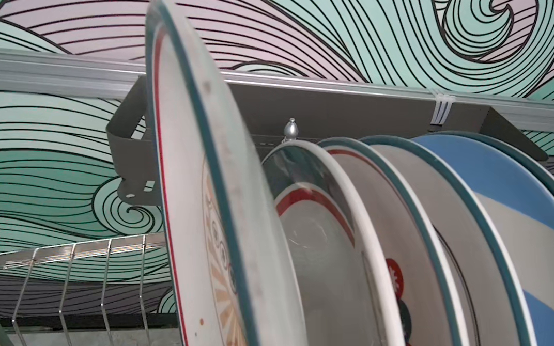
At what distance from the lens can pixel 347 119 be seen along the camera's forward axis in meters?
0.404

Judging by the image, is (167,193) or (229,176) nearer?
(229,176)

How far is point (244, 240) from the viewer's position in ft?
0.202

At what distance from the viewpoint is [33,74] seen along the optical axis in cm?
38.6

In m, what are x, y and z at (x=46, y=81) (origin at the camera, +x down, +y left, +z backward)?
(-0.087, 0.235, -0.388)

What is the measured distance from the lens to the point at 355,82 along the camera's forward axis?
0.420m

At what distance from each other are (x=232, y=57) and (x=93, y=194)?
26.5cm

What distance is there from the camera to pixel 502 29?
15.52 inches

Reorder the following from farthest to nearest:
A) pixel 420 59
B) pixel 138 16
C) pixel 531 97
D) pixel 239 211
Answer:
pixel 531 97, pixel 420 59, pixel 138 16, pixel 239 211

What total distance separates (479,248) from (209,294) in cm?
12.2

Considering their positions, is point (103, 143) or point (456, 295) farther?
point (103, 143)

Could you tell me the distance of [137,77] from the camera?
0.388 m

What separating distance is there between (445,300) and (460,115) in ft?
1.197

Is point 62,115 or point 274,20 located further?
point 62,115

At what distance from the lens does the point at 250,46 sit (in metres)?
0.398

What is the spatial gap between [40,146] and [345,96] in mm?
373

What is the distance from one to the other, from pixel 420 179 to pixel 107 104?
1.261 feet

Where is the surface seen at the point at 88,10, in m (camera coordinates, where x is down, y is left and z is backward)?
(-0.151, 0.186, -0.375)

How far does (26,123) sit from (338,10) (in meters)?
0.378

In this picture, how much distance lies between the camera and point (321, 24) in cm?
38.7

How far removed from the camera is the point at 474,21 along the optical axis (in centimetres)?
38.9

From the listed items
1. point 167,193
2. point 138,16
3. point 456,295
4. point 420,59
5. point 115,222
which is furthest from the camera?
point 115,222

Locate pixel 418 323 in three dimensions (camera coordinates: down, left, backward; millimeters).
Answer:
(48, -48, -111)
